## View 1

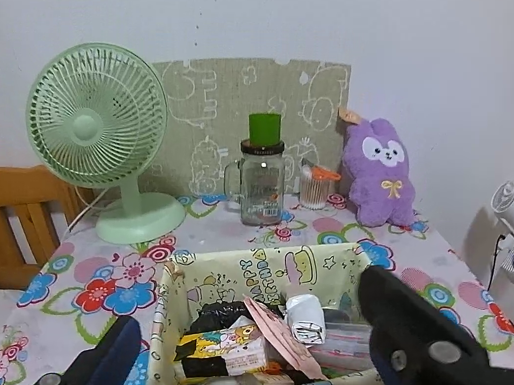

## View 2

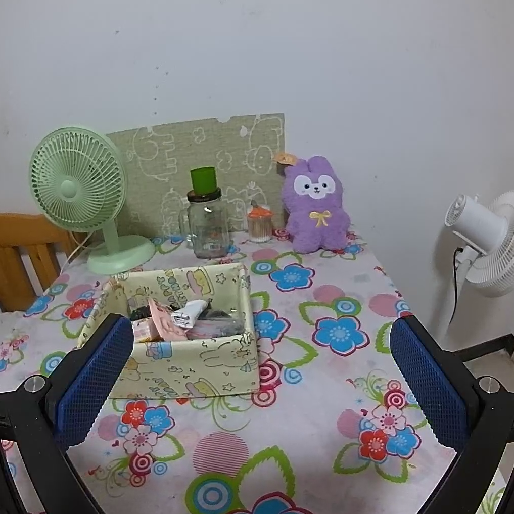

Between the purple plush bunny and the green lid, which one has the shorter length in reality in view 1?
the green lid
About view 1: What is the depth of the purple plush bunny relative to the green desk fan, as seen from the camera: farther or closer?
farther
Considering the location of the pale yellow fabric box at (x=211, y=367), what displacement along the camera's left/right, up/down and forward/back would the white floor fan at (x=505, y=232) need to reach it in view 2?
left 64.9 centimeters / down 13.6 centimeters / back 28.6 centimeters
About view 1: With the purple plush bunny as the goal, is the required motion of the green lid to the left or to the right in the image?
right
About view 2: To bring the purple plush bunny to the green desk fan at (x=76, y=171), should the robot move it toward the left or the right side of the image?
left
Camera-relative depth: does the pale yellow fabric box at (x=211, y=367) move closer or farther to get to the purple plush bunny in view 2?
farther
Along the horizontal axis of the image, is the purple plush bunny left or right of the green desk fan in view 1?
right
